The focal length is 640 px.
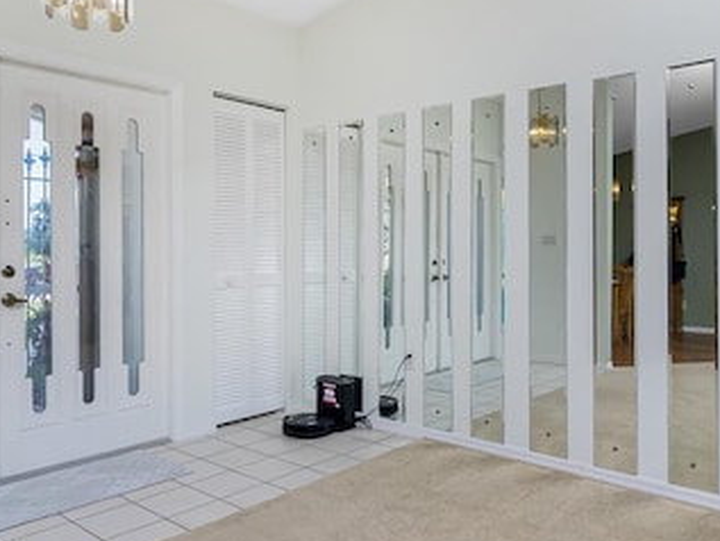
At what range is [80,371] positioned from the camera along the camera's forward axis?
142 inches

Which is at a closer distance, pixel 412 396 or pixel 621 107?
pixel 621 107

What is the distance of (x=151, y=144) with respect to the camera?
3.86 meters

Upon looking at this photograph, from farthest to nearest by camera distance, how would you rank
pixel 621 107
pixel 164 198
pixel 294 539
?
pixel 164 198
pixel 621 107
pixel 294 539

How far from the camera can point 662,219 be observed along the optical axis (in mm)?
3004

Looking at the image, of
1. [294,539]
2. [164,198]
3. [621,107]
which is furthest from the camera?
[164,198]

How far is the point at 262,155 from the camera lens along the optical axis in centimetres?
446

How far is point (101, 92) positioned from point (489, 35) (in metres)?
2.23

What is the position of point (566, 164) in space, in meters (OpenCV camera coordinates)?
(1.08, -0.55, 3.30)

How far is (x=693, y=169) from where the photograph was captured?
9.30 feet

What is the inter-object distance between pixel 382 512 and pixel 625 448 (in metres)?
1.27

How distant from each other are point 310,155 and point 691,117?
2.50m

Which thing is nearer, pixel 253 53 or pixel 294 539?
pixel 294 539

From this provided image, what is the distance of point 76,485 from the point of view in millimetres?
3255

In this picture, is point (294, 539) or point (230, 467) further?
point (230, 467)

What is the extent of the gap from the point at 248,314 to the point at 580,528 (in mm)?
2502

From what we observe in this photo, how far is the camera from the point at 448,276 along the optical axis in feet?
12.8

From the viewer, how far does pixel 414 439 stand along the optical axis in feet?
13.1

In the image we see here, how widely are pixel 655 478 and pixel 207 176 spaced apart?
9.99 ft

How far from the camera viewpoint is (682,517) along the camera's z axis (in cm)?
282

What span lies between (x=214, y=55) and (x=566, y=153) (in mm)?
2297

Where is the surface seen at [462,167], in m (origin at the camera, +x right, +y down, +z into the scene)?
(0.60, -0.61, 3.73)

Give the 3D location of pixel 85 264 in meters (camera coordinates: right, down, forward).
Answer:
(-1.53, -0.04, 3.61)
